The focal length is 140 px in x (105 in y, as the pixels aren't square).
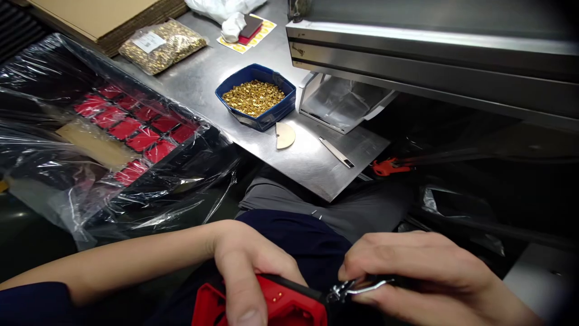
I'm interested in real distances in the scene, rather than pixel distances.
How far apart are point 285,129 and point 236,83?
19.8 centimetres

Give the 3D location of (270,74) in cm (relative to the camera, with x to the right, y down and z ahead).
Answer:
(-4.3, -29.9, 35.8)

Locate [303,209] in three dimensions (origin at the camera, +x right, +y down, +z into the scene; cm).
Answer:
(4.5, 17.2, 38.7)

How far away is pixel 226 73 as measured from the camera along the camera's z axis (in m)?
0.438

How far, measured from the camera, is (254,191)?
426 millimetres

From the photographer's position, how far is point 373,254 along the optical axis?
0.350 ft

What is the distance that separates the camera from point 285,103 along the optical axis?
1.159 ft

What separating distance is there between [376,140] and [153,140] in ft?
2.242

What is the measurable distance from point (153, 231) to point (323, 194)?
1.467 ft

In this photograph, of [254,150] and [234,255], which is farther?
[254,150]

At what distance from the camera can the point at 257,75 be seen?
1.244ft

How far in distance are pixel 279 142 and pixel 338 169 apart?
19.3cm

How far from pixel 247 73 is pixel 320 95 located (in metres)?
0.209

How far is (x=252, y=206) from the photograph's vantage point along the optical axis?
1.263ft

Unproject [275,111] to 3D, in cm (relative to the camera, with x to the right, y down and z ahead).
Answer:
(-2.9, -17.2, 35.4)

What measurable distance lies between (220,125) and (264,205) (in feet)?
1.092

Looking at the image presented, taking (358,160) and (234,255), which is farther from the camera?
(358,160)

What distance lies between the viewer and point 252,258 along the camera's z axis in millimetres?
126

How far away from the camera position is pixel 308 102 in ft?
1.296

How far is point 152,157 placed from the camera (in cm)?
41.9
